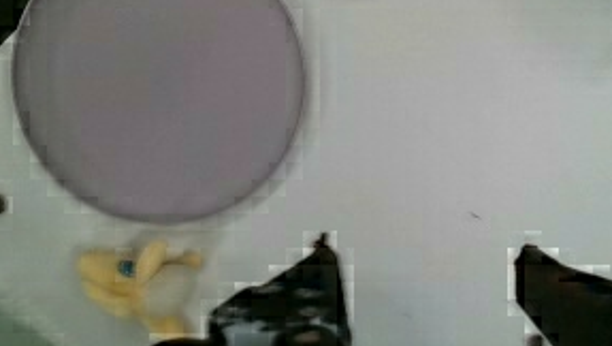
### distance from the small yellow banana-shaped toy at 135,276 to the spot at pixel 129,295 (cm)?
~1.6 cm

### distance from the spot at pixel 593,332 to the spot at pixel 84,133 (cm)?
~44.0 cm

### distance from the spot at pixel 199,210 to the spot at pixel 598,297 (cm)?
~39.8 cm

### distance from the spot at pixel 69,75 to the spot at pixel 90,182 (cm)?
~8.4 cm

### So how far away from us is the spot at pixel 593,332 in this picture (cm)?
~14.2 cm

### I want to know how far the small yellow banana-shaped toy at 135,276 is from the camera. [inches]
~20.5 in

